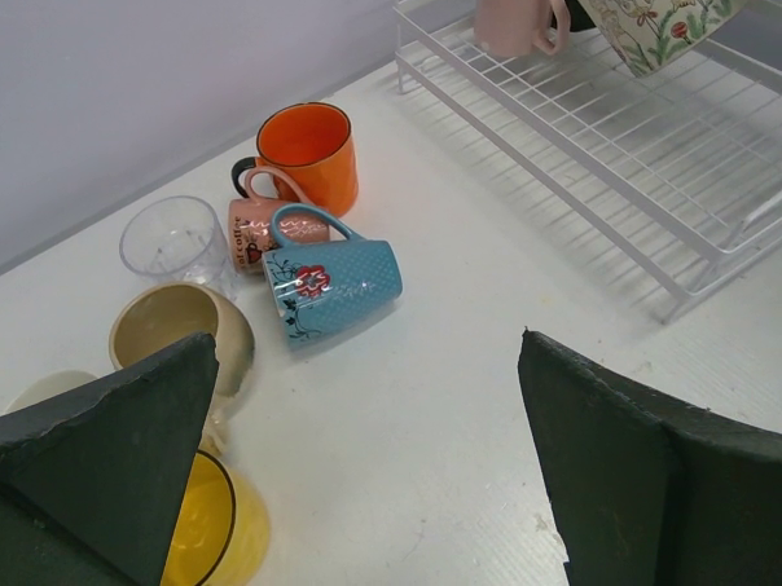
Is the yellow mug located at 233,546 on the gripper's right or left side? Left
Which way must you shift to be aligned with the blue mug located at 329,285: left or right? Left
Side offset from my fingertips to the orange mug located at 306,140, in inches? Left: 2.7 in
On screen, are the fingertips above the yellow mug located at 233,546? Yes
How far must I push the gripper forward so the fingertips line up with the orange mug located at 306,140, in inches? Around 14.0 in
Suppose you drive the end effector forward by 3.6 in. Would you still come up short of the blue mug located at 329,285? Yes
